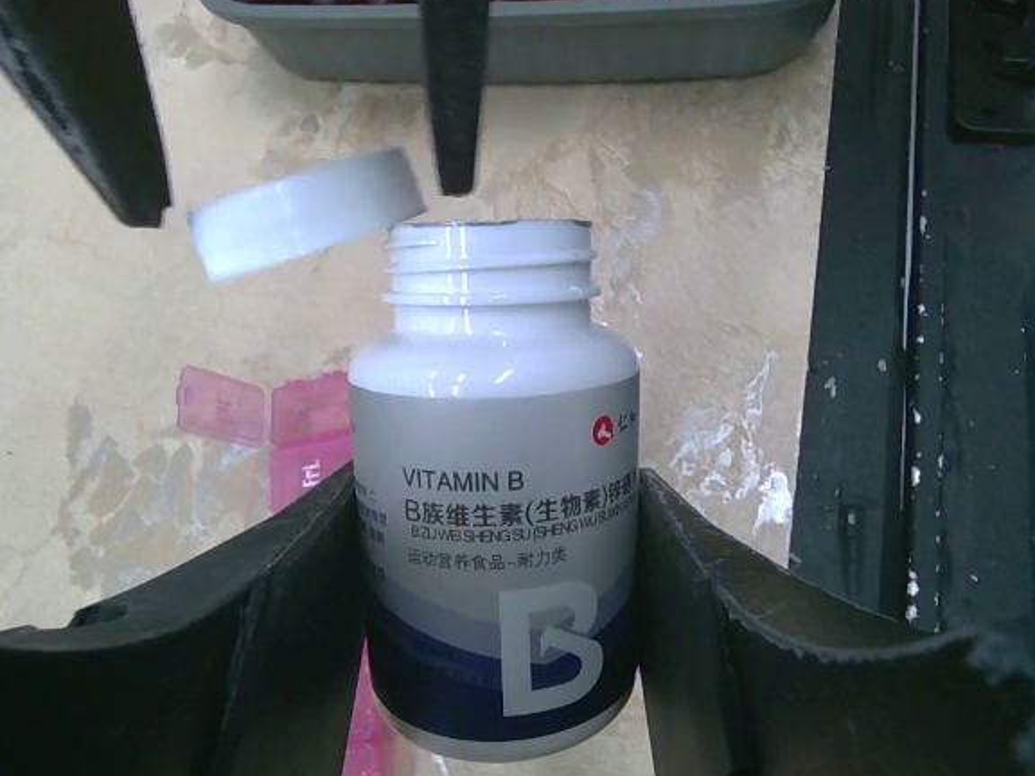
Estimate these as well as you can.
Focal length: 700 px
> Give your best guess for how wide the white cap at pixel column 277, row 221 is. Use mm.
11 millimetres
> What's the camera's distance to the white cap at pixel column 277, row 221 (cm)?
10.4 centimetres
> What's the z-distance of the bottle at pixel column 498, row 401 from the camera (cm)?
10.1 centimetres
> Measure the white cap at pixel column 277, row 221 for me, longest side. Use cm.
3.6 centimetres
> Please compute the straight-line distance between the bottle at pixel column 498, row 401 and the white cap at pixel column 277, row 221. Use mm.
42 millimetres
